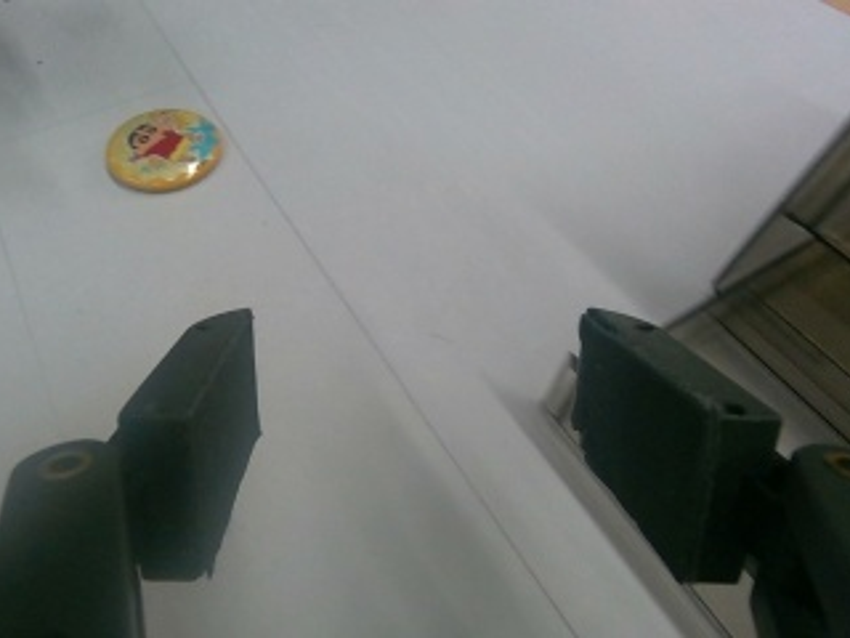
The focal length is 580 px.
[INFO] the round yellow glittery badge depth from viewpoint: 22 cm.
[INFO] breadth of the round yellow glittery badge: 4 cm.
